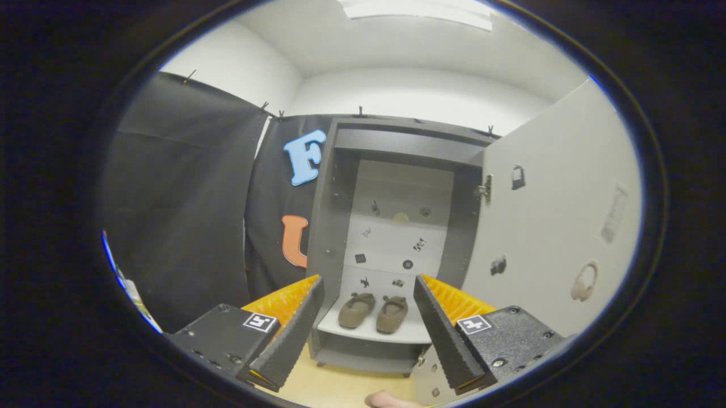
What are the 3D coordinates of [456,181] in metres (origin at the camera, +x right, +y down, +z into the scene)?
(0.312, -0.099, 0.591)

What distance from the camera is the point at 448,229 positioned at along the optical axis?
0.60 meters

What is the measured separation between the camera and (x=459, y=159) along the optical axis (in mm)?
372

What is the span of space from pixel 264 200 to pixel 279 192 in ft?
0.35

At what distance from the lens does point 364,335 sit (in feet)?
1.26

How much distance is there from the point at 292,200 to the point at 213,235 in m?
0.52

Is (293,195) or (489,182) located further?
(293,195)

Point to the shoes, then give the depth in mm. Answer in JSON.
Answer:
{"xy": [391, 317], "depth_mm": 423}

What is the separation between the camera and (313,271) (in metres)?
0.40

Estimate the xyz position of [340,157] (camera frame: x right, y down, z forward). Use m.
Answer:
(-0.076, -0.148, 0.470)

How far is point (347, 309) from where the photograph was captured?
42.5 centimetres

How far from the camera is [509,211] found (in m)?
0.24

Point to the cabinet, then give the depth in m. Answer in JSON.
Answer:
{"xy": [334, 227], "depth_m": 0.514}

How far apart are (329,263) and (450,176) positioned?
54.0 cm

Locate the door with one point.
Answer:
(556, 227)

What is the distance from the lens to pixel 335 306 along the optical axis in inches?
21.01

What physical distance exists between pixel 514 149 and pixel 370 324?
632 millimetres

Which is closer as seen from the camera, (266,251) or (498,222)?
(498,222)

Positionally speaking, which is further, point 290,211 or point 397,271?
point 290,211

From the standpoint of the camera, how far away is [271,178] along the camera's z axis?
0.93 m
